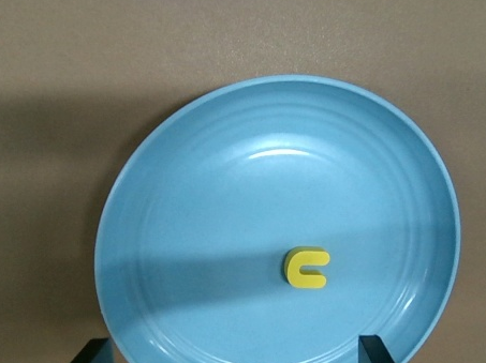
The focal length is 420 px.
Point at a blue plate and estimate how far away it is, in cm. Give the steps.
Position in the image: (188, 201)
Edges: (94, 250), (459, 250)
Apparent size = 459 - 94 = 365 px
Actual size: about 19.4 cm
Depth = focal length * actual size / apparent size = 420 * 19.4 / 365 = 22.3 cm
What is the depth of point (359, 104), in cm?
21.1
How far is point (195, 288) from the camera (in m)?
0.232
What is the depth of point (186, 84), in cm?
21.2
